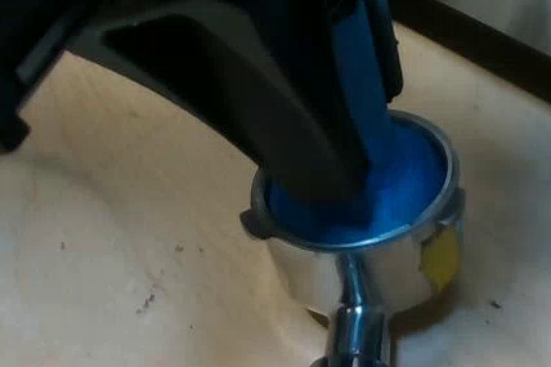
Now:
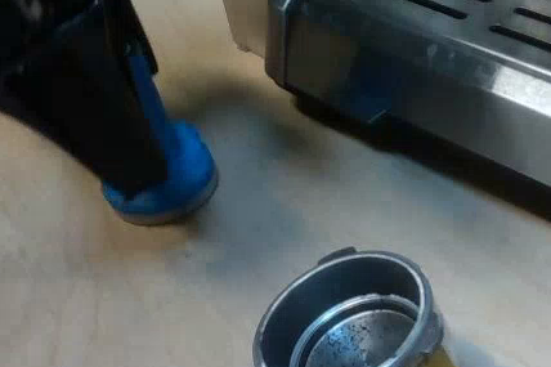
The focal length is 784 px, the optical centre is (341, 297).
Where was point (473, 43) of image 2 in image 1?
out of view
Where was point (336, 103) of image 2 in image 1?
out of view
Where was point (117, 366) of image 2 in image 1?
[58, 228]
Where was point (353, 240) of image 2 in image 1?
hidden
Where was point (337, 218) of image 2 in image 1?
hidden
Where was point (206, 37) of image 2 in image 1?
out of view
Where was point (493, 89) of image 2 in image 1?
out of view
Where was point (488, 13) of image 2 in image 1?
out of view
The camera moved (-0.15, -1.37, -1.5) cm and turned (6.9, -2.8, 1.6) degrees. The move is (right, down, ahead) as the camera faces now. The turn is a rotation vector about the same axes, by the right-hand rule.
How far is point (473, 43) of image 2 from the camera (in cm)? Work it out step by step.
In image 1: out of view, so can't triangulate
Depth by eye ≈ 30.3 cm
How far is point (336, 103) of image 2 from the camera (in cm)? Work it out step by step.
In image 1: out of view, so can't triangulate
Depth by eye ≈ 35.9 cm
